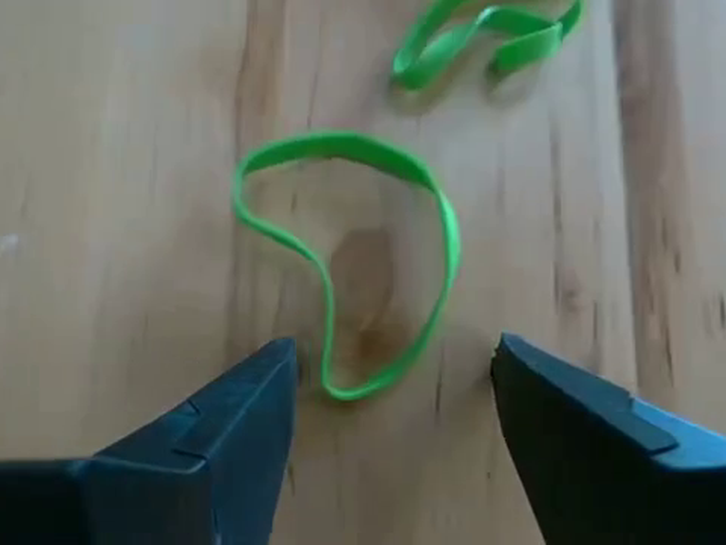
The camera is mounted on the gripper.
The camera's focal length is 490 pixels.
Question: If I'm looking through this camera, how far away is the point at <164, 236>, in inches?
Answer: About 4.6 inches from the camera.

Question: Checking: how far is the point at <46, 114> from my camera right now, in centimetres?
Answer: Looks like 12.2 centimetres.

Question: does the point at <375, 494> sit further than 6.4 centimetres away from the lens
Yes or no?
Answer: yes

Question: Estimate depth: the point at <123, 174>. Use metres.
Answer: I'd estimate 0.119 metres.

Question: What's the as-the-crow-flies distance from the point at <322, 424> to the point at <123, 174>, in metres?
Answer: approx 0.077 metres

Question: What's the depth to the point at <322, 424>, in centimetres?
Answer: The depth is 10.9 centimetres.

